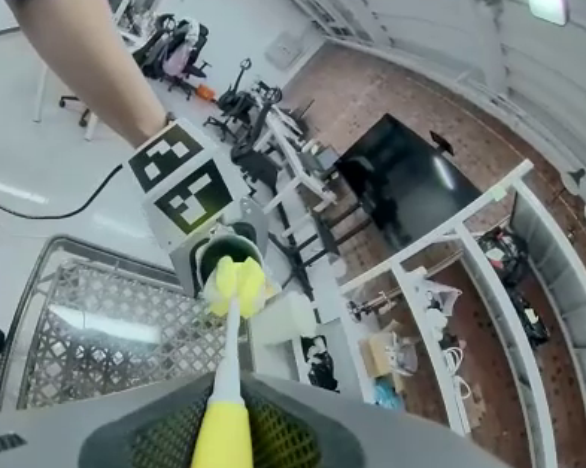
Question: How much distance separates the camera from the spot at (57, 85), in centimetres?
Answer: 146.4

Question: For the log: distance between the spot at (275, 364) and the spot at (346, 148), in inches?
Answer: 96.3

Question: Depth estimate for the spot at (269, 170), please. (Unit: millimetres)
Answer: 2267

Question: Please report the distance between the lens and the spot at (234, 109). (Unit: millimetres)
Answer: 2970

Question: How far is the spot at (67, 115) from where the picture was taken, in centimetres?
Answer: 138.8

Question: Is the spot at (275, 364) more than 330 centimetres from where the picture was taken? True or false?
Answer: False.

